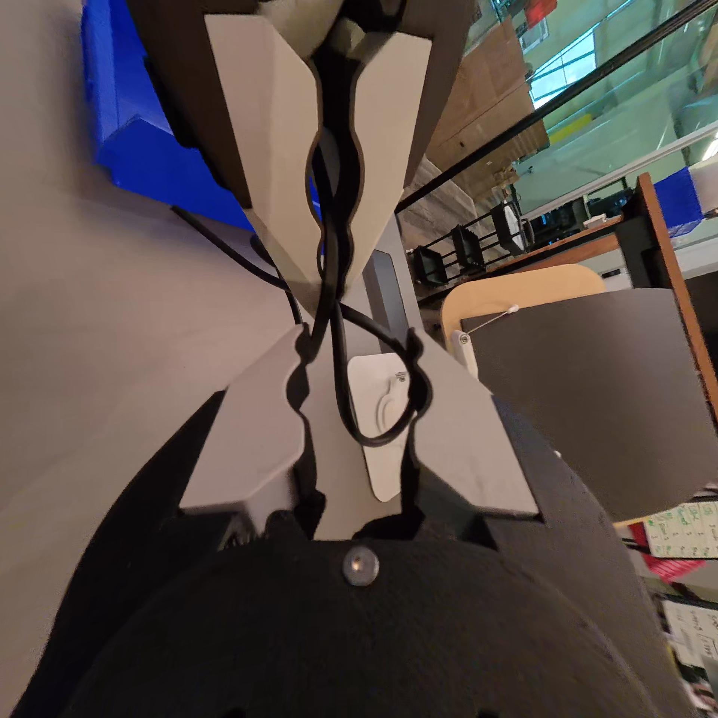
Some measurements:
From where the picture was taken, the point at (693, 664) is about 1135 millimeters away.
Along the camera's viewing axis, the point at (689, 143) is 2683 millimeters out.
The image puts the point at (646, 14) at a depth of 3577 millimeters.
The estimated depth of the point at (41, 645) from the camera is 194 millimeters.
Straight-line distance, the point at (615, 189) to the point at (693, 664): 5418 millimeters.
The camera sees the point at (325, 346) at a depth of 444 millimeters.
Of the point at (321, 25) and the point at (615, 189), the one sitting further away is the point at (615, 189).
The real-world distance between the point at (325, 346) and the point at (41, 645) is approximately 357 millimeters.
